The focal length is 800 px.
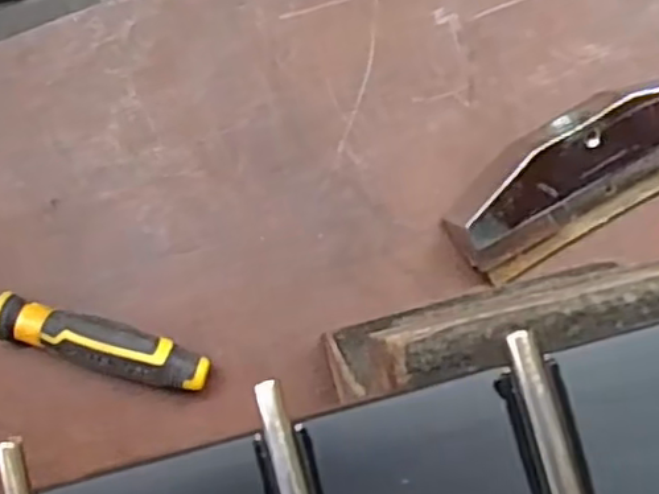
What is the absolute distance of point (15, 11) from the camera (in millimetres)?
215

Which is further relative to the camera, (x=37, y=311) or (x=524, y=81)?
(x=524, y=81)

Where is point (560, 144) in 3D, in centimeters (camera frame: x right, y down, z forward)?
(4.7, -2.1, 18.0)

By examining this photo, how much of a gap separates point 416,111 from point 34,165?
92 mm

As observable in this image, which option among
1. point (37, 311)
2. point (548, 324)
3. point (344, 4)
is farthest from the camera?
point (344, 4)

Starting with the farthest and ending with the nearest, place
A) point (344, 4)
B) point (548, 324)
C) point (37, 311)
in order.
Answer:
point (344, 4) → point (37, 311) → point (548, 324)

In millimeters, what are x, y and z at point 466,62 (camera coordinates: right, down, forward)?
(31, -43, 198)

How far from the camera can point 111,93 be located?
19.0 centimetres

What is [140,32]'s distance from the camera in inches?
7.54

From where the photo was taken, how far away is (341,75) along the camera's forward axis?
19.5cm

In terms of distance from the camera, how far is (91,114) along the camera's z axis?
0.189 meters

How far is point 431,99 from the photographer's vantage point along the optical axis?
0.644 ft

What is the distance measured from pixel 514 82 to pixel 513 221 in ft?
0.121

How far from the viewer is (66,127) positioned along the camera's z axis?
188mm

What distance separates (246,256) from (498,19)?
0.265ft

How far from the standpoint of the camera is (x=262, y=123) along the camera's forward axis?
193 mm

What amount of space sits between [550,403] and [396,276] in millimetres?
110

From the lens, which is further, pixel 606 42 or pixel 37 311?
pixel 606 42

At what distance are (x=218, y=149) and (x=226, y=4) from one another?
0.035 metres

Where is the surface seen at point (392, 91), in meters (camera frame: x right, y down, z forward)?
(0.014, -0.036, 0.196)

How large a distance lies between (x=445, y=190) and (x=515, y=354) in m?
0.114

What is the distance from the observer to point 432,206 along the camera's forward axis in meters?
0.193

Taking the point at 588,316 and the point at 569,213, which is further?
the point at 569,213
